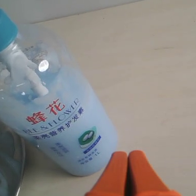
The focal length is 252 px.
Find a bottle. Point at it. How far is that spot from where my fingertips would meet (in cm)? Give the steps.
Where the fingertips would meet: at (127, 171), depth ≈ 12.0 cm
Bottle: at (44, 126), depth ≈ 21.8 cm
Ahead = object depth − fingertip depth = 21.8 − 12.0 = 9.8 cm
Right of the fingertips ≈ -7.1 cm
Down from the fingertips ≈ -1.1 cm
Total distance = √(ahead² + right² + down²) = √(9.8² + (-7.1)² + (-1.1)²) = 12.2 cm
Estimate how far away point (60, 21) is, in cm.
53.3
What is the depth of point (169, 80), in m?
0.376
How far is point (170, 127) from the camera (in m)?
0.331
